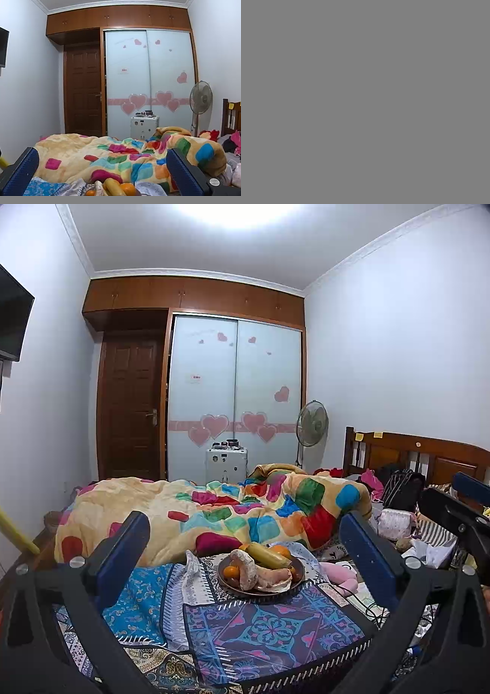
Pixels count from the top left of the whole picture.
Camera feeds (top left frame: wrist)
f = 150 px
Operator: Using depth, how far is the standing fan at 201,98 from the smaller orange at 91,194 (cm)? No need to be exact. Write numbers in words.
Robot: One hundred seventy-nine centimetres
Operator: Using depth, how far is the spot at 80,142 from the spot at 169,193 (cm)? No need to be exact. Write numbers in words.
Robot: Seventy-eight centimetres
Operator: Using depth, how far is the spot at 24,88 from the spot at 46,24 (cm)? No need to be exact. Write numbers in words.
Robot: One hundred thirty-seven centimetres
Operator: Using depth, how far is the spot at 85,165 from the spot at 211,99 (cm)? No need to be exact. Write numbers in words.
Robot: One hundred eighty-one centimetres
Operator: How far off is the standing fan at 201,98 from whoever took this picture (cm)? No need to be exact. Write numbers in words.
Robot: One hundred seventy-seven centimetres
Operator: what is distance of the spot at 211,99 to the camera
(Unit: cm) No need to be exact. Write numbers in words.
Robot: One hundred eighty-one centimetres
